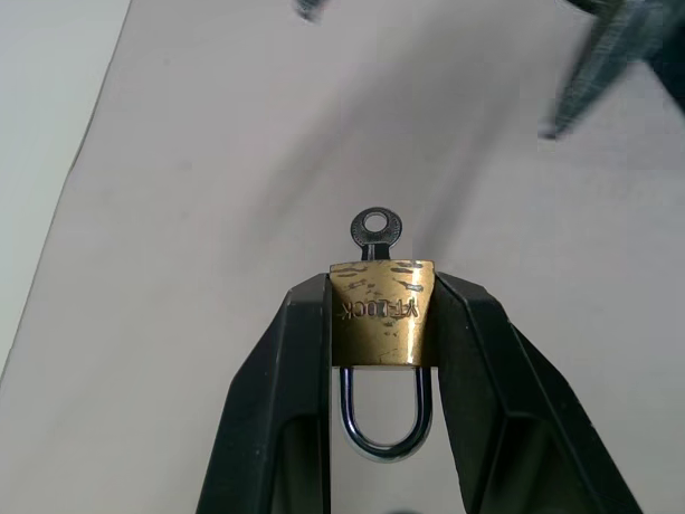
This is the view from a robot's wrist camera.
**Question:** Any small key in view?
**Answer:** Yes

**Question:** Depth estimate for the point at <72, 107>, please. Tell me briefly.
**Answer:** 11.6 inches.

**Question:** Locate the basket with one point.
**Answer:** This photo doesn't show any basket.

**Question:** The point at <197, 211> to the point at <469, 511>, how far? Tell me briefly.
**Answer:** Roughly 8.3 inches.

